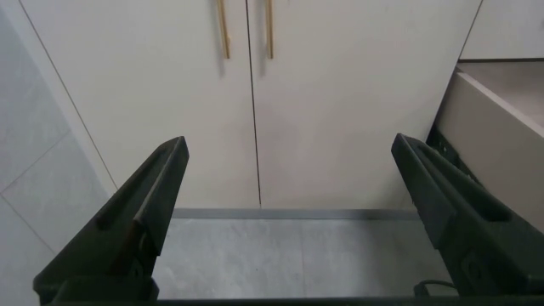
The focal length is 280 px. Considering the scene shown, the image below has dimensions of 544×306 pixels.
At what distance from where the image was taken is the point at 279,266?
0.757 meters

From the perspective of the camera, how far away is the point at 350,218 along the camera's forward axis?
0.856 meters

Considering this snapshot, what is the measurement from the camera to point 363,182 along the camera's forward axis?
2.291 feet

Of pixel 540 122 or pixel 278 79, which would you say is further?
pixel 540 122

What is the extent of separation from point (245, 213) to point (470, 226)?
80.6 centimetres

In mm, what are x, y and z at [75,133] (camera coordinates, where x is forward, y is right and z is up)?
(612, -435, 48)

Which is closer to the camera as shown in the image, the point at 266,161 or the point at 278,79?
the point at 278,79

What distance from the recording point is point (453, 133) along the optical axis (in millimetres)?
541

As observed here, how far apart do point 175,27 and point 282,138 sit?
0.985 ft

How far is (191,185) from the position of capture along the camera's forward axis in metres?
0.714

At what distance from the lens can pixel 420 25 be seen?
46.2 cm

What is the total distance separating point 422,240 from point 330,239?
0.878 ft

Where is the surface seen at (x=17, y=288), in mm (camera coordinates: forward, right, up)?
(493, -455, -239)

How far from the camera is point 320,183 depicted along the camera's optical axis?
706mm

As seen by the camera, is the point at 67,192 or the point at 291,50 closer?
the point at 291,50

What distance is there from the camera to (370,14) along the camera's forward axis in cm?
45.3

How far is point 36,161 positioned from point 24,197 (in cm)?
7.1

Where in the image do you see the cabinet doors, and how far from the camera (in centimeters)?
[258,93], 55.0 centimeters
